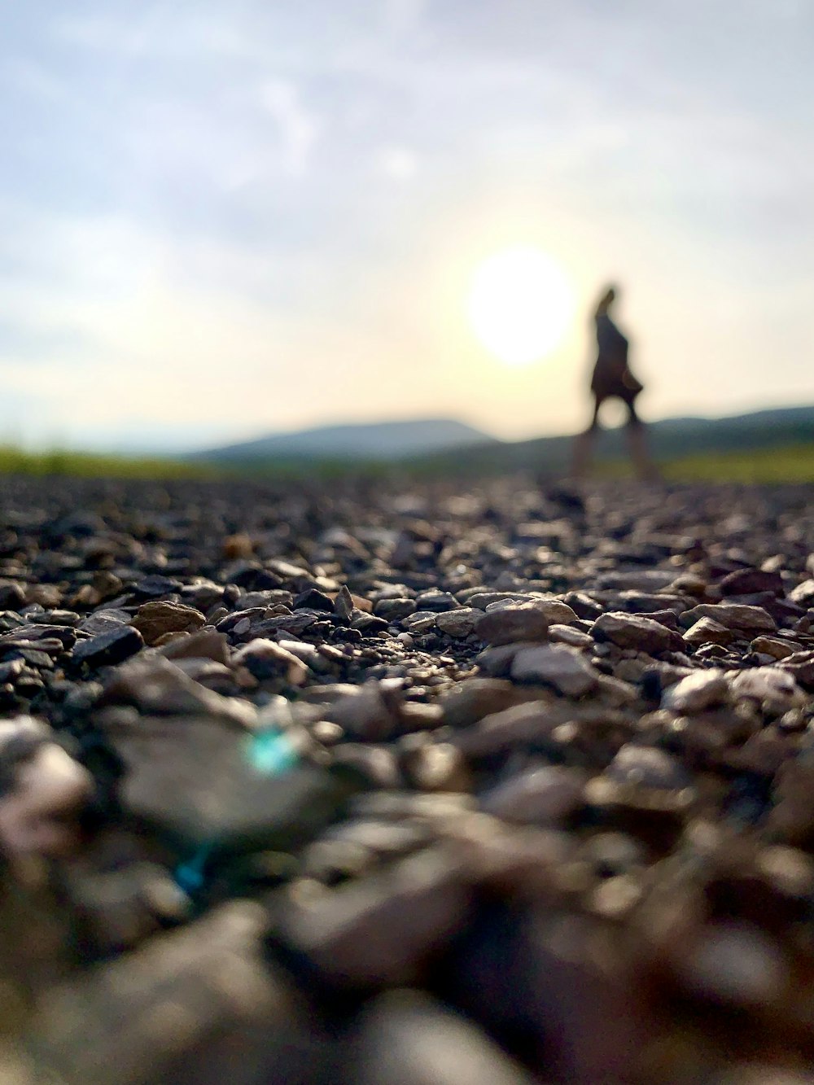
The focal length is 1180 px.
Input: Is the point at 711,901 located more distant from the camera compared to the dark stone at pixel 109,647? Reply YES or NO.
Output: NO
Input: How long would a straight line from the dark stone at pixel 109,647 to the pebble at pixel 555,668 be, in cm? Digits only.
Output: 8
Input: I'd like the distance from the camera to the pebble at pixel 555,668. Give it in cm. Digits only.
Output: 20
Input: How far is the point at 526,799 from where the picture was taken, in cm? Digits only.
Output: 16
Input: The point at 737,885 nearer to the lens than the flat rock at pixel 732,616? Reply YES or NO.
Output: YES
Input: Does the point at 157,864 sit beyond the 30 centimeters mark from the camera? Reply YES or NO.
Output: NO
